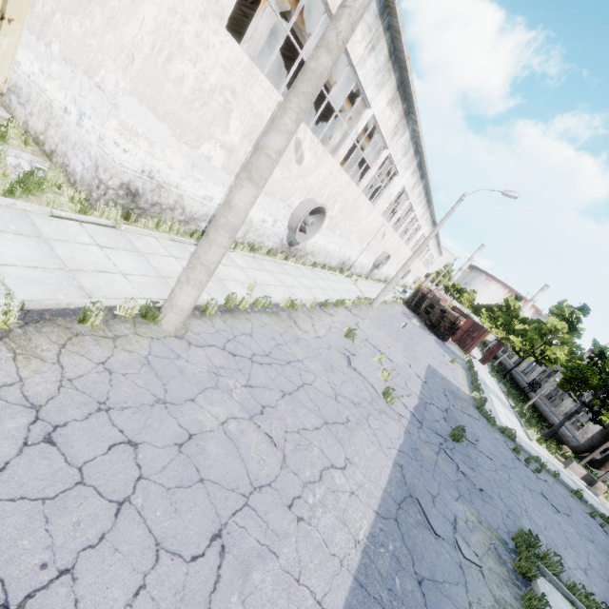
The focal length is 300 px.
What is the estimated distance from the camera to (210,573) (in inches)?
121

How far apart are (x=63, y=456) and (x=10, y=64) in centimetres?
1309

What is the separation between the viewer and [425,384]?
1323 cm

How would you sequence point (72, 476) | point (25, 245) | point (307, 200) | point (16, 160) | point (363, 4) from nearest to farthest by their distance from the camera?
point (72, 476) → point (363, 4) → point (25, 245) → point (16, 160) → point (307, 200)

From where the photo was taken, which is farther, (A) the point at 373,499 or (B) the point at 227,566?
(A) the point at 373,499

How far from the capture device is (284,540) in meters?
3.79

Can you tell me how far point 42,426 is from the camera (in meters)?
3.23

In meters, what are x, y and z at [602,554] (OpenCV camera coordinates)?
(9.47, 7.93, 9.66)

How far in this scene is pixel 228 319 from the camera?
7.52 metres

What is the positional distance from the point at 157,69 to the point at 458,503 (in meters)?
11.9

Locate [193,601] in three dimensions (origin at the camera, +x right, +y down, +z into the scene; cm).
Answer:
(-102, 274, 281)

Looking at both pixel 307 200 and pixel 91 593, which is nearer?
pixel 91 593

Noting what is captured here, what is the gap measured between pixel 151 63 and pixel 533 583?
44.8 feet

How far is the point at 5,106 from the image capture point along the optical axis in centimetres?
983

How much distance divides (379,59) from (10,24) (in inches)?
485

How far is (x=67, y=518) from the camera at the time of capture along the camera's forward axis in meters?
2.76

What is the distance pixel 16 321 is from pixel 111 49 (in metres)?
7.48

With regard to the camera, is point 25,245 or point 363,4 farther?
point 25,245

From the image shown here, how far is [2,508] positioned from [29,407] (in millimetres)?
1046

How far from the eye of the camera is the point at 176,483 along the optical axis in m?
3.57

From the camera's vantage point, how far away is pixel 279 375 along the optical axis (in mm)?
6816

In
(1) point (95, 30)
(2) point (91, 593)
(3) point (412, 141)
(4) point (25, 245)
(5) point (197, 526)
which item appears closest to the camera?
(2) point (91, 593)

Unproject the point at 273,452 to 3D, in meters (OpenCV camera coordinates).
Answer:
(-0.49, 2.37, 4.87)
